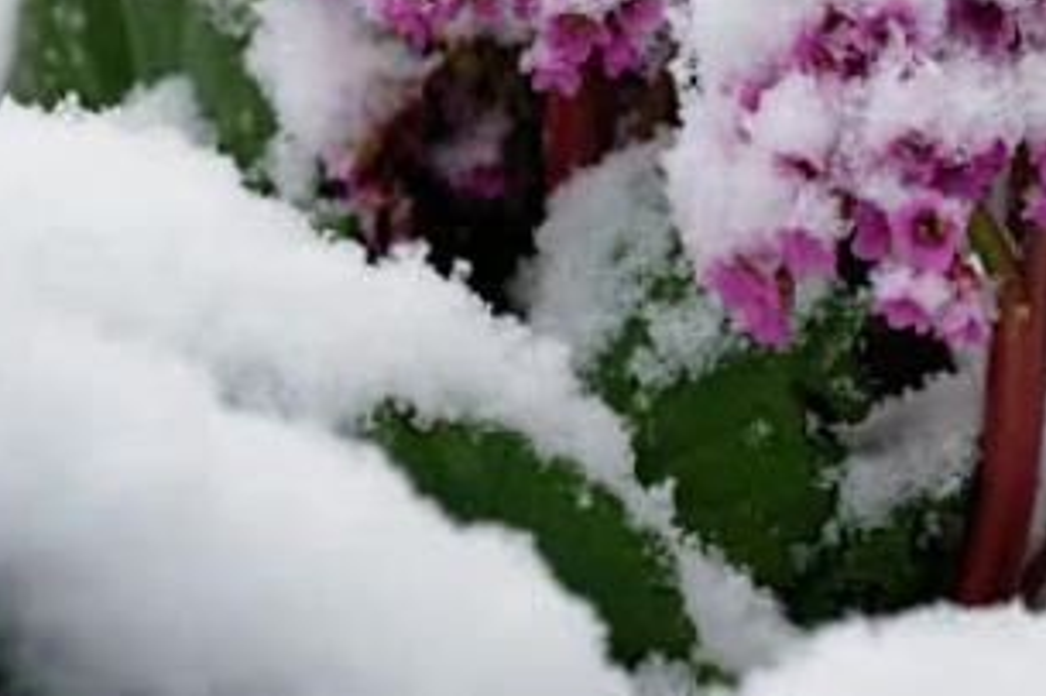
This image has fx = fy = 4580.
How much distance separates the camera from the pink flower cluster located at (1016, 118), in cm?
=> Roughly 63.5 cm.
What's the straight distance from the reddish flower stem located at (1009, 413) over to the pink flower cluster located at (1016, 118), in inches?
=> Roughly 2.7 in.
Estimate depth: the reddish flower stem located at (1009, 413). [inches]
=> Roughly 27.0 in.
